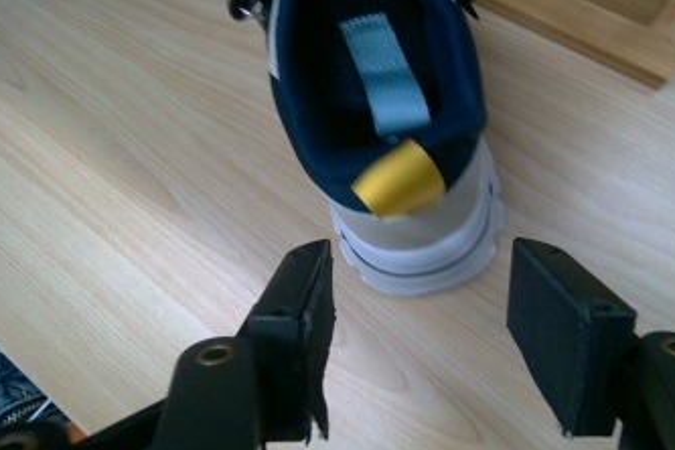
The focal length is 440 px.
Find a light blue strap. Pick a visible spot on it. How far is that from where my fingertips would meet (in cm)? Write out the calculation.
Where the fingertips would meet: at (421, 266), depth ~ 11.2 cm
Light blue strap: at (394, 94), depth ~ 16.7 cm
Forward = object depth - fingertip depth = 16.7 - 11.2 = 5.5 cm
Right of the fingertips ~ -0.6 cm
Down from the fingertips ~ -6.2 cm
Straight-line distance = sqrt(forward**2 + right**2 + down**2) = sqrt(5.5**2 + (-0.6)**2 + (-6.2)**2) = 8.3 cm
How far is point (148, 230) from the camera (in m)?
0.243
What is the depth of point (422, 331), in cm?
20.9
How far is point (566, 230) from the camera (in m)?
0.207
